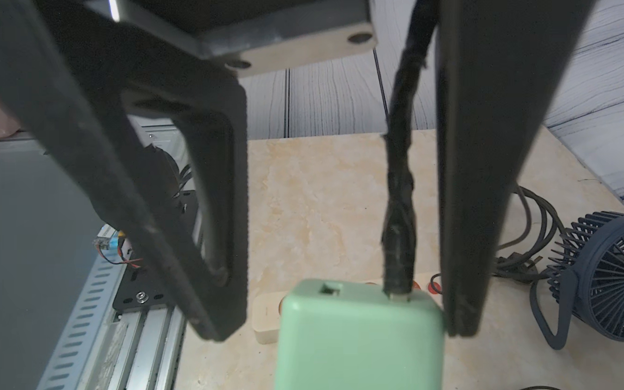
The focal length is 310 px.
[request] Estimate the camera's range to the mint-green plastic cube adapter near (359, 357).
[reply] Somewhere near 69 millimeters.
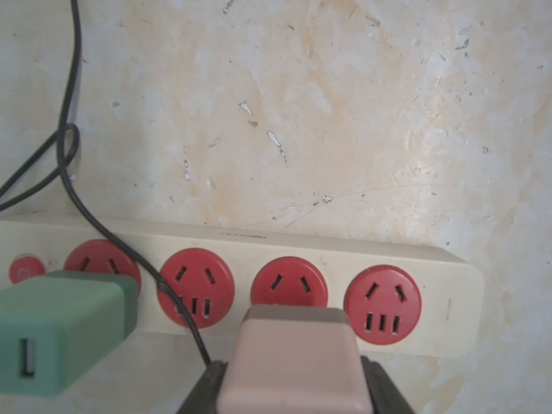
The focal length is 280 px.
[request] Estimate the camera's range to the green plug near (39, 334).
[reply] Somewhere near 91 millimeters.
